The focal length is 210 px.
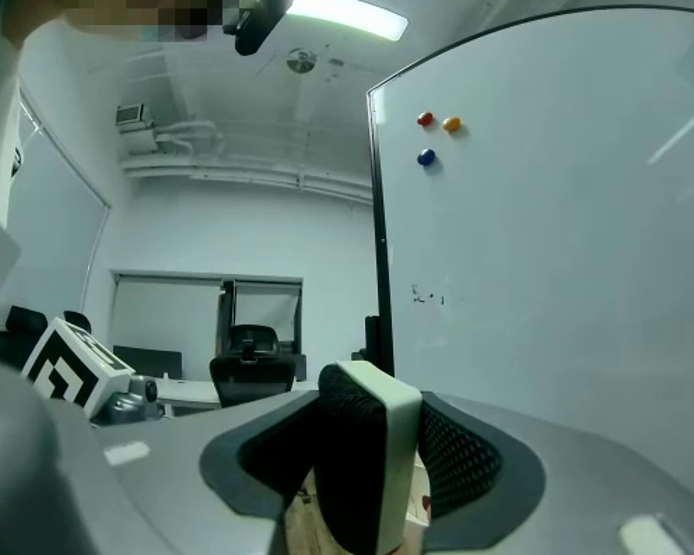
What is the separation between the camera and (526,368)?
0.519ft

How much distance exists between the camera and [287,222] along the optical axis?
2363 mm

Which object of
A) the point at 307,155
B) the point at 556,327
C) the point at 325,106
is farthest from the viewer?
the point at 307,155

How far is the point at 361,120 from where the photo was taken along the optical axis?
226.3cm

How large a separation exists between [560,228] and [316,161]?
284.3 cm

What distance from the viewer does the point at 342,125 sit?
7.549 feet

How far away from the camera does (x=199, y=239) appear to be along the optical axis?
6.764 feet

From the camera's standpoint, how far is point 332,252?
241.7 centimetres

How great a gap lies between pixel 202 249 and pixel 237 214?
530 millimetres

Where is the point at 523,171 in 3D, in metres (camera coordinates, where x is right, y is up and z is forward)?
(0.213, 0.137, 0.196)

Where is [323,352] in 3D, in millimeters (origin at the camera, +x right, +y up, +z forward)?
(-248, -775, 2105)

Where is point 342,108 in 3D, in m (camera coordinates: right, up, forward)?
(-0.098, 1.938, 2.105)

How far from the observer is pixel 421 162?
11.83 inches

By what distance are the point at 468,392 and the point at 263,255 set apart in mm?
2299

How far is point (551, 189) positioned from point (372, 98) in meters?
0.47

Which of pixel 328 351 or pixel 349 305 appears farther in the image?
pixel 349 305

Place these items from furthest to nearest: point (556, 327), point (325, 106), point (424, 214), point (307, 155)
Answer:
point (307, 155), point (325, 106), point (424, 214), point (556, 327)

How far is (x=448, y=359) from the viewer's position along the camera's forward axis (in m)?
0.22

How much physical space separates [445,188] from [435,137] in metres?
0.11

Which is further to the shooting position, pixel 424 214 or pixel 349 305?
pixel 349 305

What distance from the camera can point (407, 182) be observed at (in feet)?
1.04

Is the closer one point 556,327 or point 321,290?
point 556,327

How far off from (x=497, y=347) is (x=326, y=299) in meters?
2.12
